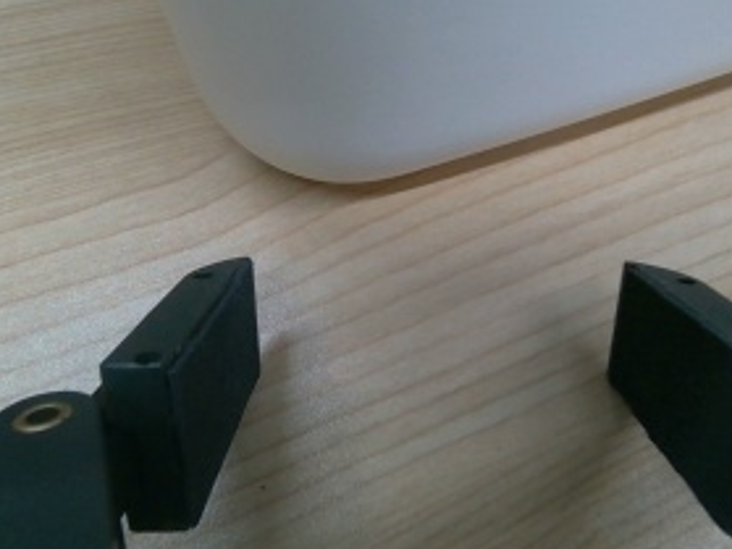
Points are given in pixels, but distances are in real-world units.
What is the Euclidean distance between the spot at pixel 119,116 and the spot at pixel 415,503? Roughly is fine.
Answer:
11 centimeters.
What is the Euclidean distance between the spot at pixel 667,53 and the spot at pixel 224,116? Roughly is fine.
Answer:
9 centimeters.
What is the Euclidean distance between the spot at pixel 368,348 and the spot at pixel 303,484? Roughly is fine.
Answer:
3 centimeters.
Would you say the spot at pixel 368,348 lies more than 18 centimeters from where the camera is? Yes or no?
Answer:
No.
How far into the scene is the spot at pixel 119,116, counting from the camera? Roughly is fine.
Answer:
14 centimeters.
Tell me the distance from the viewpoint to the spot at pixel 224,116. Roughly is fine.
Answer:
11 centimeters.
